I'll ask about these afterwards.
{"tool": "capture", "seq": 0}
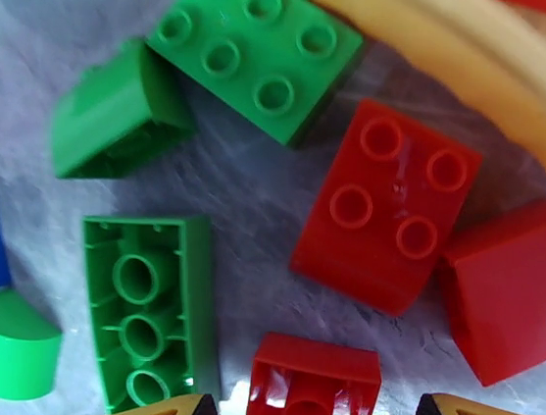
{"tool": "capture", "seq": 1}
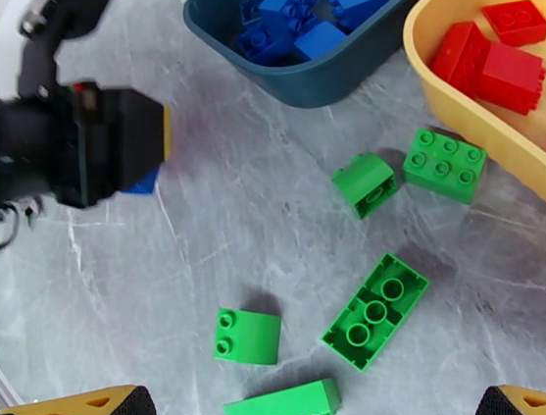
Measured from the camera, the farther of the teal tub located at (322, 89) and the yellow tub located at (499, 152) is the teal tub.
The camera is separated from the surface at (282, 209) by 28.5 centimetres.
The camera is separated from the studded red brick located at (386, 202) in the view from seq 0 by 8.9 centimetres.
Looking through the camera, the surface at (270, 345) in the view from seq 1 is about 25.0 centimetres away.
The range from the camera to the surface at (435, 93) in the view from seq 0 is 10.4 centimetres.
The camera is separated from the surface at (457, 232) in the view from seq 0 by 10.3 centimetres.
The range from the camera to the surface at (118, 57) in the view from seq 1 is 41.4 centimetres.
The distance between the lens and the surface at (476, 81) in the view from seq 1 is 24.5 centimetres.
